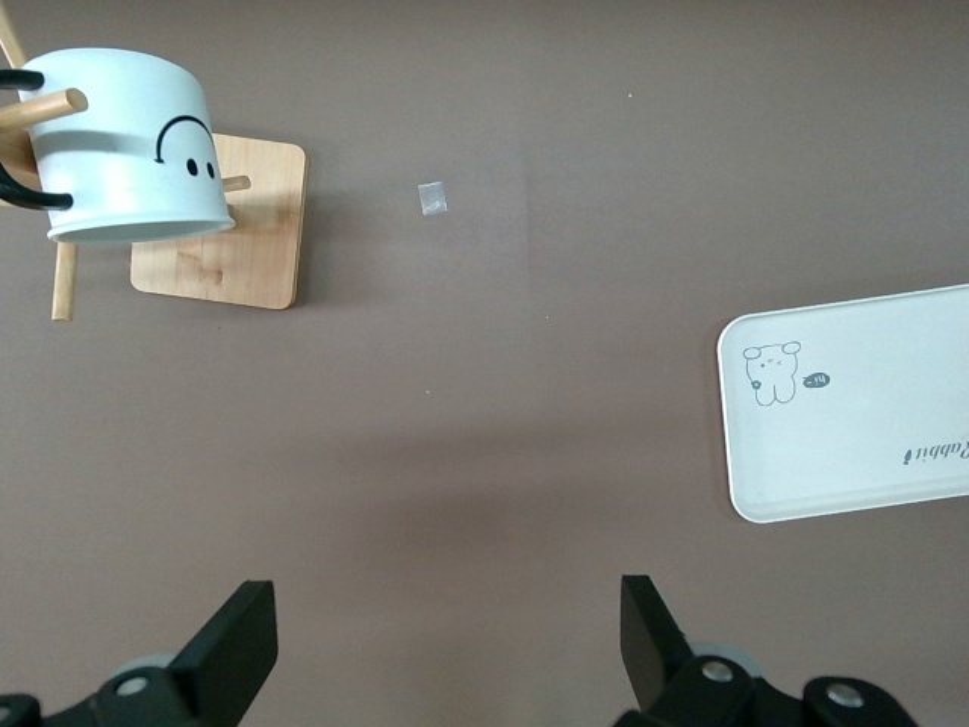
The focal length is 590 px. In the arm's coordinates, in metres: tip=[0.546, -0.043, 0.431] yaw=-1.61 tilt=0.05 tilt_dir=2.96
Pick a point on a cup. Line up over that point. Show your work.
Cup: at (123, 152)
Going straight down, the gripper lands at: (482, 374)
Error right in the image ~ -0.173 m
Error up in the image ~ 0.156 m
Image right, in the arm's axes = (cos(yaw), sin(yaw)) = (cos(-1.61), sin(-1.61)) = (-0.039, -0.999)
Image up, in the arm's axes = (-sin(yaw), cos(yaw)) = (0.999, -0.039)
Move = error right * image right + error up * image up = -0.173 * (-0.039, -0.999) + 0.156 * (0.999, -0.039) = (0.163, 0.167) m
Goal = tip + move = (0.546, -0.043) + (0.163, 0.167) = (0.709, 0.124) m
Distance to move = sqrt(0.163**2 + 0.167**2) = 0.233 m
Already lined up (within 0.02 m)? 0.233 >= 0.02, so no
